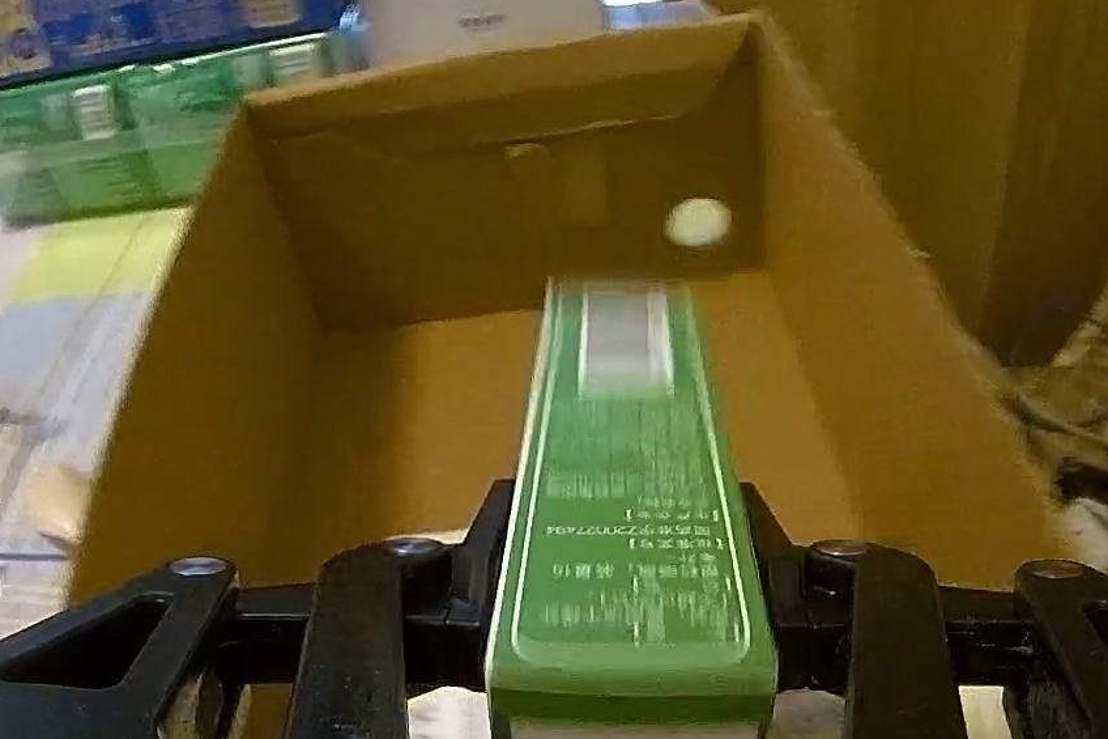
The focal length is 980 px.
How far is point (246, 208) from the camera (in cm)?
35.4
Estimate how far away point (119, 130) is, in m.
0.506
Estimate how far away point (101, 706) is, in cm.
5.9
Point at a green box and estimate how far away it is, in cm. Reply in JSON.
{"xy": [627, 649], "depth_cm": 8.7}
